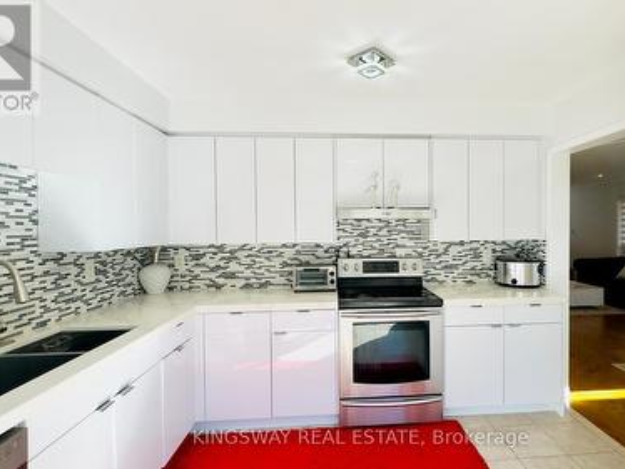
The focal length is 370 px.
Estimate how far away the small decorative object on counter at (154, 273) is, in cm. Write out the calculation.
Edge pixels: (157, 246), (156, 294)
Real size ≈ 38.0 cm
Size in pixels = √((157 − 156)² + (294 − 246)²) = 48 px
Distance = focal length × real size ÷ size in pixels = 370 × 38.0 ÷ 48 = 292.9 cm
